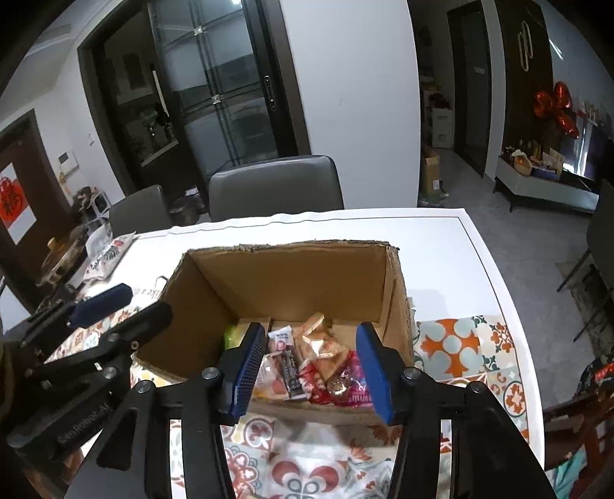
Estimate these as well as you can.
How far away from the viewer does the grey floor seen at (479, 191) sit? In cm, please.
~176.3cm
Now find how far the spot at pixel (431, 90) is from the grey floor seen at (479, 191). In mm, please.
~1832mm
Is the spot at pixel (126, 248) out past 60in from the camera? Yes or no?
no
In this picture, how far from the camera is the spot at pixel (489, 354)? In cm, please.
~23.9cm
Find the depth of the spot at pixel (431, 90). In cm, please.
~232.3cm
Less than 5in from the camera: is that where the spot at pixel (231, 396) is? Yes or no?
yes
